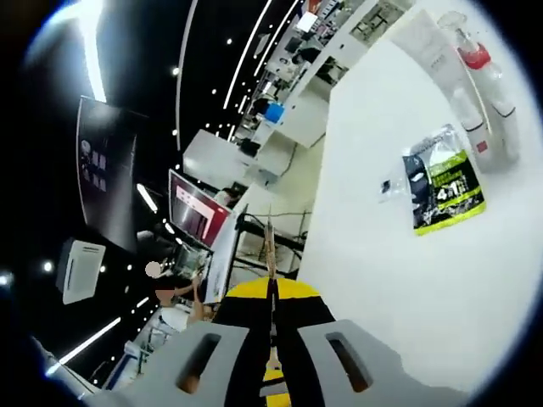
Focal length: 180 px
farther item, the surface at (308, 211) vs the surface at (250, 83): The surface at (250, 83).
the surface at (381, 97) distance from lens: 0.4 m.
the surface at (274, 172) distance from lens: 4.0 m.
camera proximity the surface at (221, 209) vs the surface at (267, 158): The surface at (221, 209).
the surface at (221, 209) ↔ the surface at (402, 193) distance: 0.4 m.
